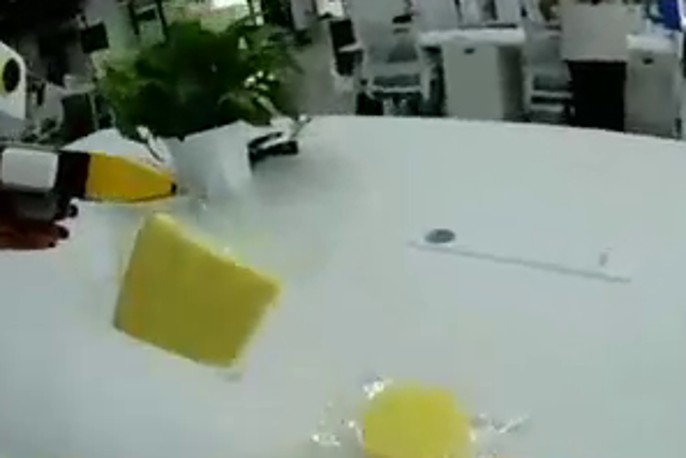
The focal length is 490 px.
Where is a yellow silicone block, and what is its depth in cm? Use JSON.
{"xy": [192, 301], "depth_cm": 28.1}
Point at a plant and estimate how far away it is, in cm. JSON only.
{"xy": [204, 79], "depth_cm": 76.8}
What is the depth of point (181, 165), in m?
0.878
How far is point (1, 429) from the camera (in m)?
0.428
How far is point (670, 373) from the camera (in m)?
0.314
